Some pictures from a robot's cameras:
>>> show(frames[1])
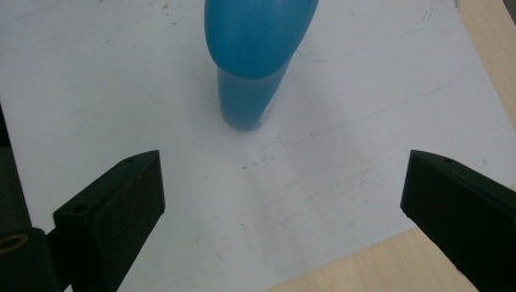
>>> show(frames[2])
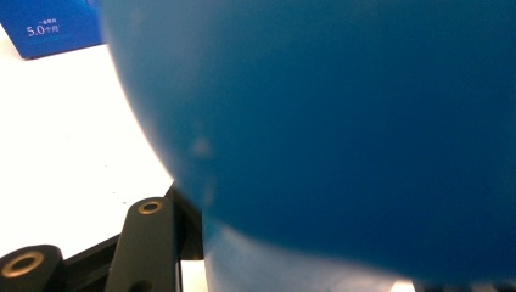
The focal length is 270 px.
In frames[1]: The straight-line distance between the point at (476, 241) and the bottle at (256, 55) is 10.5 centimeters.
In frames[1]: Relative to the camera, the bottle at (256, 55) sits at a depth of 12.5 centimeters.
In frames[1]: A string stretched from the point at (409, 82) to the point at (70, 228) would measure 32.9 centimeters.
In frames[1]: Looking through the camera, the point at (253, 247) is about 25.8 centimeters away.
